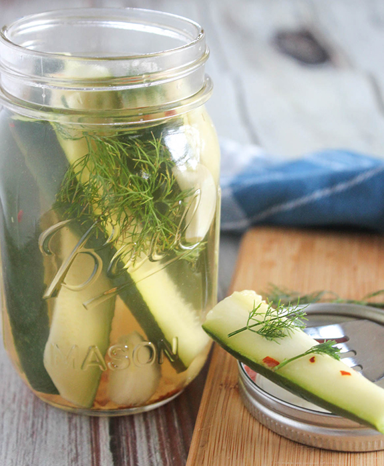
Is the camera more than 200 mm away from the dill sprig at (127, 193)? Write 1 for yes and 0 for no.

1

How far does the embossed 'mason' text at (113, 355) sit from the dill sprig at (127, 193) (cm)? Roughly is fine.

Approximately 8 cm.

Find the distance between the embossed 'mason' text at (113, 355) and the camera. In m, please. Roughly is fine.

0.42 m or so.

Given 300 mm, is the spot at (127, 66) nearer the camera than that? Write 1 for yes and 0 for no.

0

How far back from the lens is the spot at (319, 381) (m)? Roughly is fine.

Roughly 0.39 m from the viewpoint.

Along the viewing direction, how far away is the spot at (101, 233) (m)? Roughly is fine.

Around 0.41 m.

